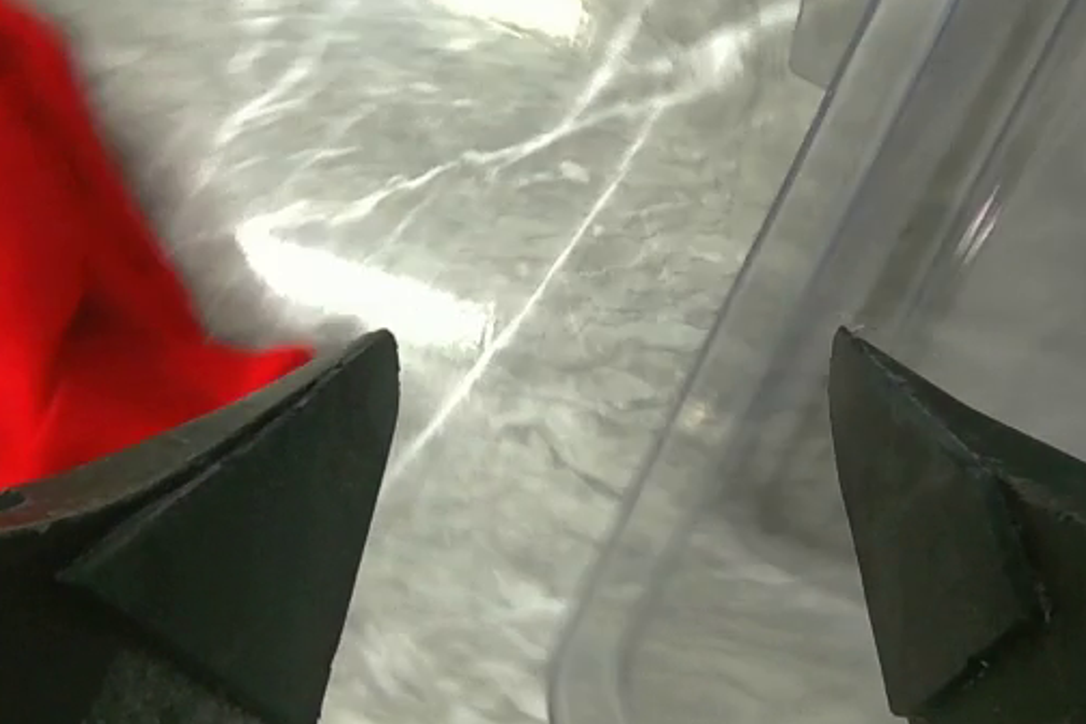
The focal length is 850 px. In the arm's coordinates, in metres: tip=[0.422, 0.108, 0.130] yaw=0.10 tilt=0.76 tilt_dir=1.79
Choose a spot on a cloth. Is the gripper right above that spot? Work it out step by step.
Cloth: at (74, 352)
Going straight down, the gripper lands at: (664, 268)
Error right in the image: about -0.163 m
Error up in the image: about -0.021 m
Image right, in the arm's axes = (cos(yaw), sin(yaw)) = (cos(0.10), sin(0.10)) = (0.995, 0.100)
Image up, in the arm's axes = (-sin(yaw), cos(yaw)) = (-0.100, 0.995)
Move = error right * image right + error up * image up = -0.163 * (0.995, 0.100) + (-0.021) * (-0.100, 0.995) = (-0.160, -0.037) m
Target = tip + move = (0.422, 0.108) + (-0.160, -0.037) = (0.262, 0.071) m
Distance to move = sqrt((-0.160)^2 + (-0.037)^2) = 0.164 m
Lined up (within 0.02 m)? 0.164 >= 0.02, so no
